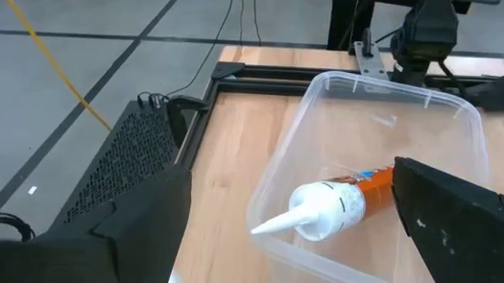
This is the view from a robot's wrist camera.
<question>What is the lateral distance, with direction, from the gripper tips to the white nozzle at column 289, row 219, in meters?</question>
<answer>right by 0.013 meters</answer>
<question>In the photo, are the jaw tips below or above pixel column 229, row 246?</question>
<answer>above</answer>
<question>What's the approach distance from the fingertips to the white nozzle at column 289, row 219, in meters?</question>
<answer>0.111 meters</answer>
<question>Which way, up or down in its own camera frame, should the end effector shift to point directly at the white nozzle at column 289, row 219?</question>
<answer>down</answer>
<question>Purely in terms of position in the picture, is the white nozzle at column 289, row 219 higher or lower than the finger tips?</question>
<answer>lower</answer>
